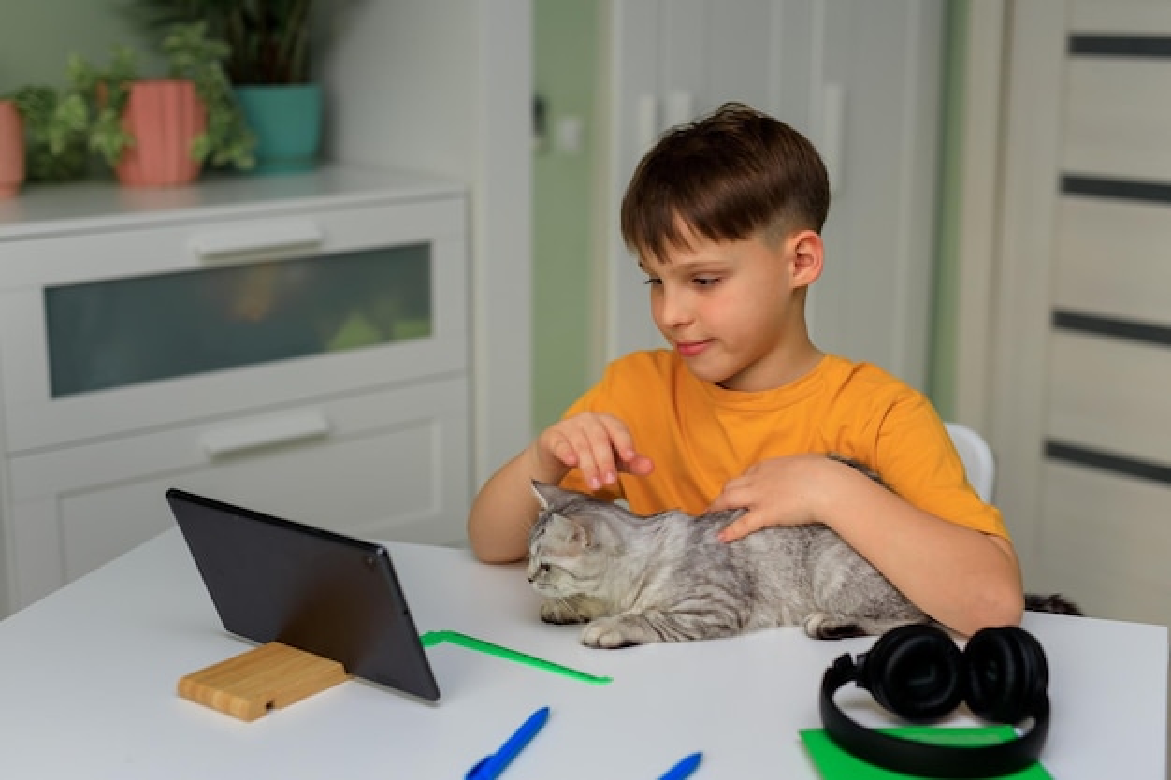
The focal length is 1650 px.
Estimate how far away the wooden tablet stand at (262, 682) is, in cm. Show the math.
Edge pixels: (177, 693), (347, 674)
Actual size ≈ 13.0 cm
Apparent size = √((347 − 177)² + (693 − 674)²) = 171 px
Distance = focal length × actual size ÷ apparent size = 1650 × 13.0 ÷ 171 = 125.4 cm
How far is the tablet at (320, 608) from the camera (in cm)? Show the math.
Edge pixels: (167, 492), (440, 696)
Actual size ≈ 26.1 cm
Apparent size = √((440 − 167)² + (696 − 492)²) = 341 px
Distance = focal length × actual size ÷ apparent size = 1650 × 26.1 ÷ 341 = 126.3 cm
